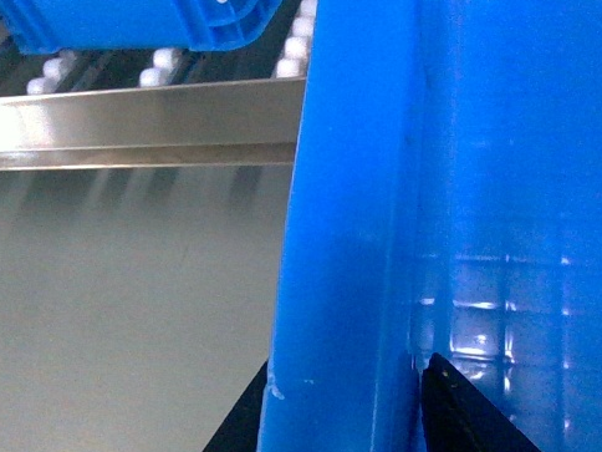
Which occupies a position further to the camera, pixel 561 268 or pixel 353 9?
pixel 561 268

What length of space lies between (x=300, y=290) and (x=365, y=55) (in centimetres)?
3.7

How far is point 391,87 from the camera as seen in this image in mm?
77

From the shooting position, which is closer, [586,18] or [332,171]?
[332,171]

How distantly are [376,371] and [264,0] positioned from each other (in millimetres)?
535

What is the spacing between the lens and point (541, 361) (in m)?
0.191

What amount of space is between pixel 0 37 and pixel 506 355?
674 mm

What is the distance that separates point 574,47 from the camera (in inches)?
9.20

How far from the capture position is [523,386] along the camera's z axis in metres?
0.191

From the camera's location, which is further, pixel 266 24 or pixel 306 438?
pixel 266 24

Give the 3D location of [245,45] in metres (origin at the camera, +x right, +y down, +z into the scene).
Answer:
(-0.058, -0.188, 0.541)

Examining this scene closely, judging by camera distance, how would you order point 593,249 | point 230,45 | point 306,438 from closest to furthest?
point 306,438 → point 593,249 → point 230,45

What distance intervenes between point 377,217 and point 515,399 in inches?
6.17

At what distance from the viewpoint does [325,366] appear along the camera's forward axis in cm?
6.6

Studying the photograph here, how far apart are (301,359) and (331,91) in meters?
0.038

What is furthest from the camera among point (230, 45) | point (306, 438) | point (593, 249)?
point (230, 45)

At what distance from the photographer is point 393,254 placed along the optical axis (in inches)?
2.82

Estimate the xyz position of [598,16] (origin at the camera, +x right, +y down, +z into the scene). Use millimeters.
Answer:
(139, -98, 236)

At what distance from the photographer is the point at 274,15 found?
0.557 metres

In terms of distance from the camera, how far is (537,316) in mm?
196

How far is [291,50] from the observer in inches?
17.99

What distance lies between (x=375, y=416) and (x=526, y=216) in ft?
0.558

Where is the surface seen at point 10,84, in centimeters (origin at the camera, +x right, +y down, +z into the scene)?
(-35.0, -17.1, 62.8)
